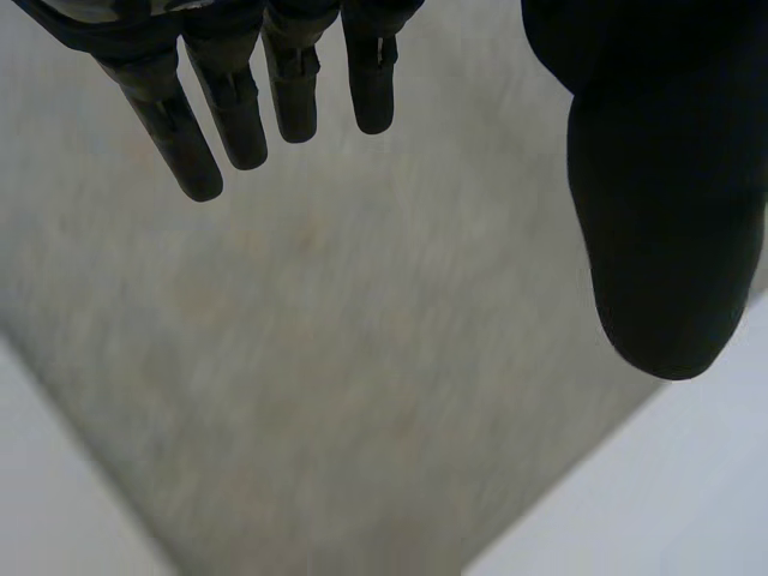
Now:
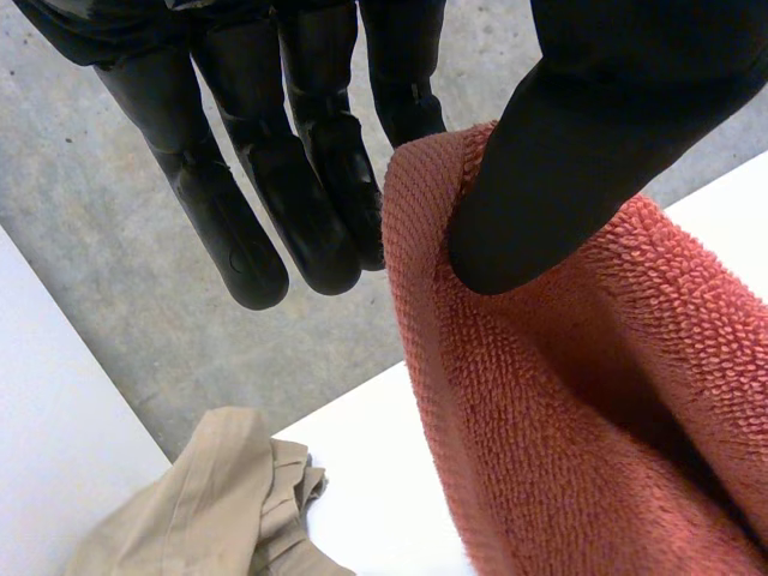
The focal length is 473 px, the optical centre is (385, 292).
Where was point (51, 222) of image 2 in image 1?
[108, 370]
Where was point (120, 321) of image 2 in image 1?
[197, 483]
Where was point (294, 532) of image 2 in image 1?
out of view
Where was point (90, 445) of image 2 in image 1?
out of view
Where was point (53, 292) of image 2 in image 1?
[113, 458]
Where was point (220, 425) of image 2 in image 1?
out of view
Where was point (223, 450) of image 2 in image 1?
out of view
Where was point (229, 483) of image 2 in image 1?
out of view
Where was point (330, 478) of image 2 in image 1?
out of view
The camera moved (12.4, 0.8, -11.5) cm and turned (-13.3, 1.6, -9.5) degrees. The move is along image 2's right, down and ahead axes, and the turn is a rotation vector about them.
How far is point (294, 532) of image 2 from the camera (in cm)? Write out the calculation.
In image 1: out of view, so can't triangulate
Estimated depth ≈ 38.8 cm
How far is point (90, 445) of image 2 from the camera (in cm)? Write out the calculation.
In image 1: out of view, so can't triangulate
Estimated depth ≈ 51.6 cm
